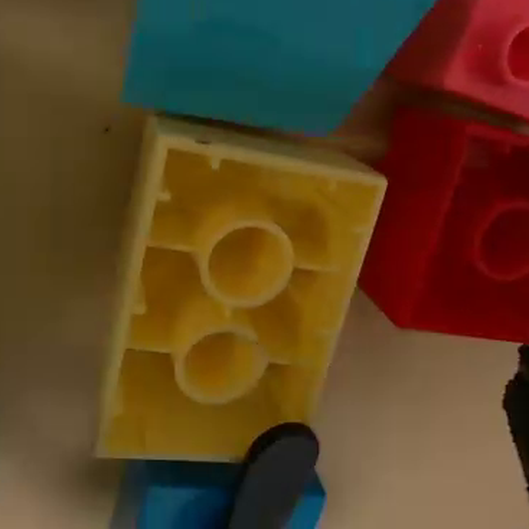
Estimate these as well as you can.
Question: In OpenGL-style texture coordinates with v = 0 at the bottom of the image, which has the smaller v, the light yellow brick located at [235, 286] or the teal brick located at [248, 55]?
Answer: The light yellow brick

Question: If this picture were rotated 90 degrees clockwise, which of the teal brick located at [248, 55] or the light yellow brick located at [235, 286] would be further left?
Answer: The light yellow brick

